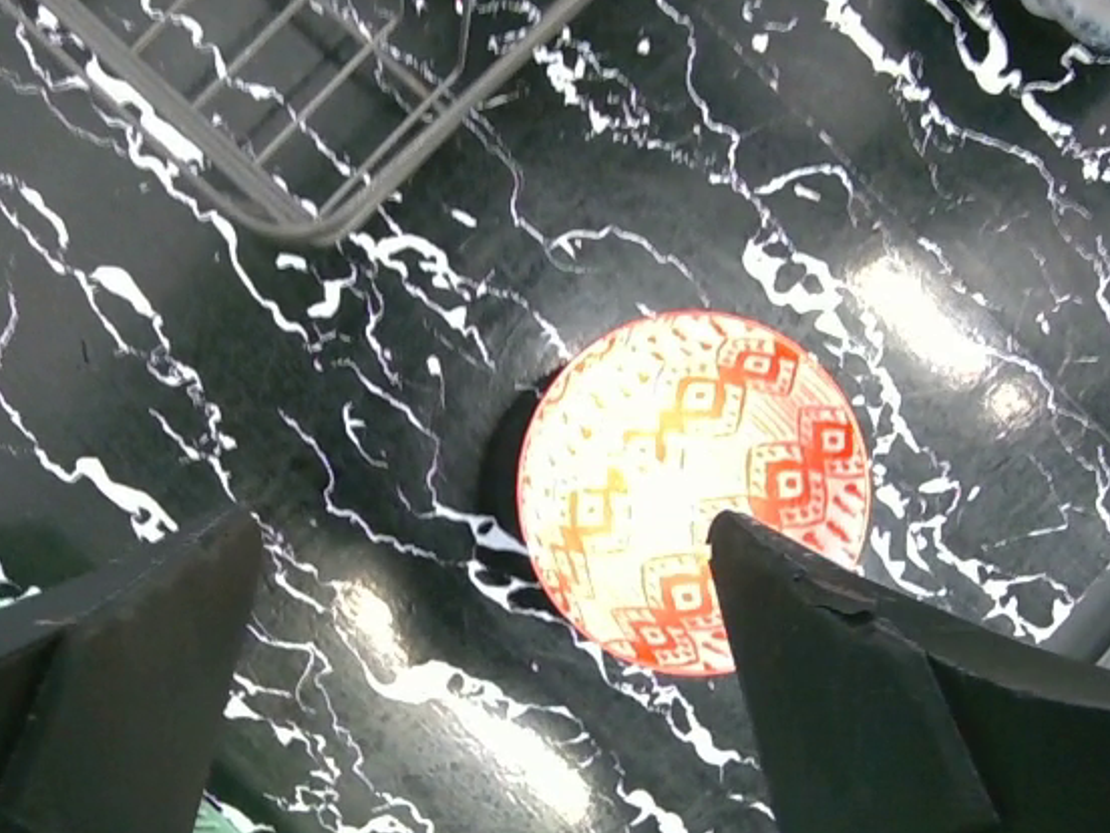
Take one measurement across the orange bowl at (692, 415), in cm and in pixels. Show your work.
Actual span: about 11.7 cm
Opposite edges: (553, 601), (821, 368)
Span in pixels = sqrt((821 - 553)^2 + (601 - 368)^2) = 355 px
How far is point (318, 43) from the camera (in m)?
0.31
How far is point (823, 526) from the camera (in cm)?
27.0
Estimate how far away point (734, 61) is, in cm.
31.9
